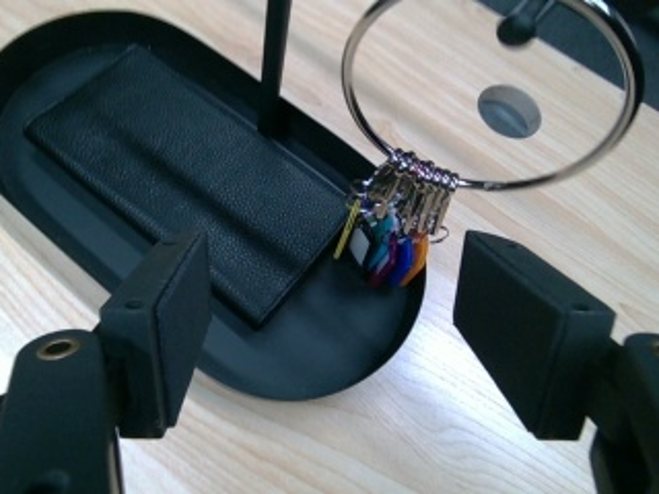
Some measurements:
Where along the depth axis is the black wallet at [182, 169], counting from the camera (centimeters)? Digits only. 28.3
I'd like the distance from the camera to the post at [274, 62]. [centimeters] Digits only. 24.4
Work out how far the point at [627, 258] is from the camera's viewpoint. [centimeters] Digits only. 31.7
